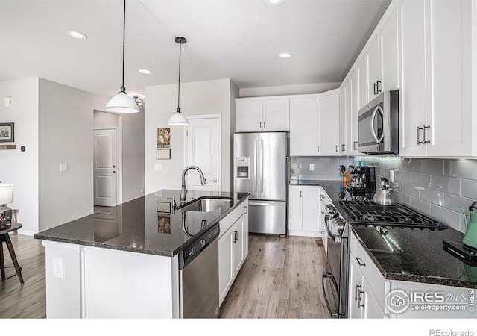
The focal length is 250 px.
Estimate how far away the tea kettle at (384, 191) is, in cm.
217.4
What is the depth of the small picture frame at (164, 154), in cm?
453.9
